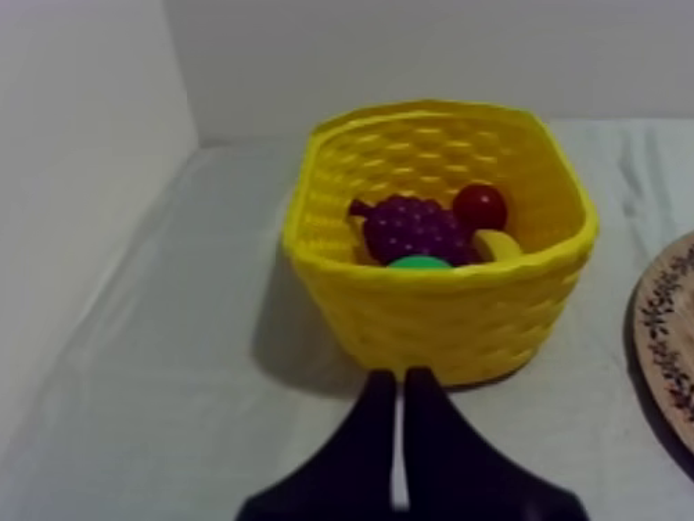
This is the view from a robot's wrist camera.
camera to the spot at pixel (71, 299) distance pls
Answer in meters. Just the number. 0.489
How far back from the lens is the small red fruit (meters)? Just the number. 0.451
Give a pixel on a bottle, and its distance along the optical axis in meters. not visible
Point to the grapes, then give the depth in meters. (414, 226), 0.407 metres
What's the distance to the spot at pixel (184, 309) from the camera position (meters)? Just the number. 0.479
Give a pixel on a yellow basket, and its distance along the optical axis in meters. (449, 326), 0.305 metres
